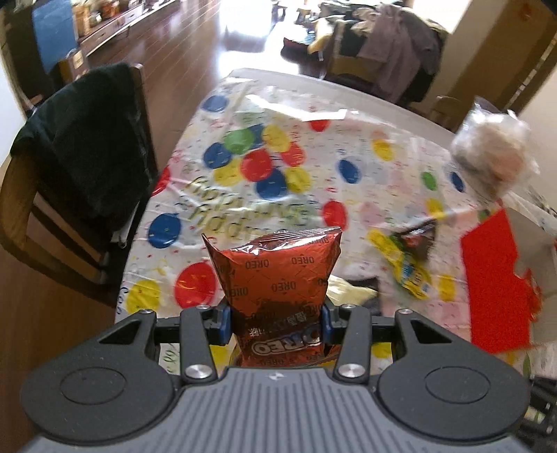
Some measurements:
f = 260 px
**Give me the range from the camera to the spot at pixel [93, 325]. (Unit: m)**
about 0.852 m

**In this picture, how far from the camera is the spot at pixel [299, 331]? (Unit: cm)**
about 12.0 cm

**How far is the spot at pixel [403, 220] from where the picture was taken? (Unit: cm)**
about 36.1 cm

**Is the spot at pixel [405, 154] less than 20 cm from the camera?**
no

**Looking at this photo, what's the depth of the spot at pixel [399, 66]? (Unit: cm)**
about 141.1 cm

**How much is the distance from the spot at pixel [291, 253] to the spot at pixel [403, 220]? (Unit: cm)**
about 30.2 cm

